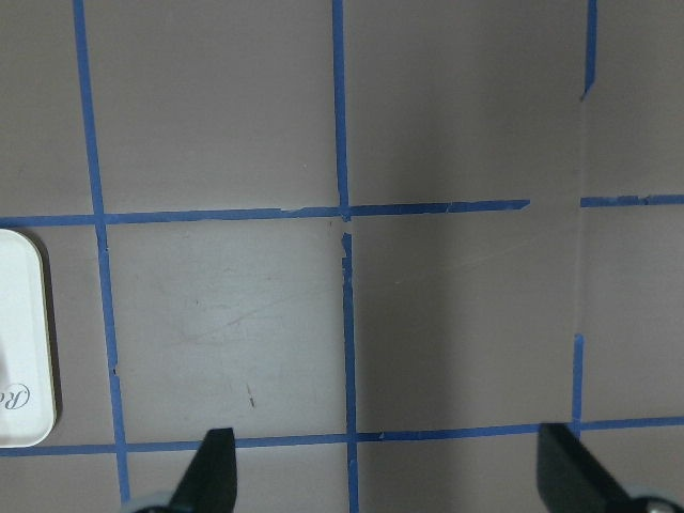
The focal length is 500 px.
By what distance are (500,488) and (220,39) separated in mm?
547

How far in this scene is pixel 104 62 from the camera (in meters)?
0.47

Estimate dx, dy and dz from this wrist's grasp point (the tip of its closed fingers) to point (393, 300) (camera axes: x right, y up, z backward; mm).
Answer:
(38, 14, -348)

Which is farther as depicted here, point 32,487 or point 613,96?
point 32,487

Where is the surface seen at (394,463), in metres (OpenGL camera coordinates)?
(0.053, -0.220, -0.533)

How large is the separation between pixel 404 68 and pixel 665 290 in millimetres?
354

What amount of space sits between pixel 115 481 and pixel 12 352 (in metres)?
0.17

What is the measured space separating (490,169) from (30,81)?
45.0 centimetres

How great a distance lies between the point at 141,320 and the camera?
1.649 feet

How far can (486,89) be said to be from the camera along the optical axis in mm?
483

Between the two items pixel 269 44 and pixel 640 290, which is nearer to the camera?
pixel 269 44

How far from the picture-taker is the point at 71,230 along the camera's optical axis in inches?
19.21

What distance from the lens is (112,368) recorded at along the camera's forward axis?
0.51 metres

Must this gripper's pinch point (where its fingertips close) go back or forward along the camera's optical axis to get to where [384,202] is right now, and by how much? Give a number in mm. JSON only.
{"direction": "forward", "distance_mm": 334}

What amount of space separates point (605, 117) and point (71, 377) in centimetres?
60.0

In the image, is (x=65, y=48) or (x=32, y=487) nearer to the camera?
(x=65, y=48)

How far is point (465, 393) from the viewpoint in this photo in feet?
1.72

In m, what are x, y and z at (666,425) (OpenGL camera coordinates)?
(0.350, -0.183, -0.538)

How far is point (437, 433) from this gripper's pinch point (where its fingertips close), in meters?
0.40

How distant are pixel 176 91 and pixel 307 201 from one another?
0.16 meters

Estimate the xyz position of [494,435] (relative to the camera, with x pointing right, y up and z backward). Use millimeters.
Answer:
(160, -190, -532)

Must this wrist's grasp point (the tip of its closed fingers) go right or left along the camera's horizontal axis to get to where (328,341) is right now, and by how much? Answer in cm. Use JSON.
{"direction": "left", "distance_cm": 2.9}

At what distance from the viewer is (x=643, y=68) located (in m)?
0.48

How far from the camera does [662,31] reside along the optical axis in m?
0.48

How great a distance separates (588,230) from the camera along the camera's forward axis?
50.6 cm
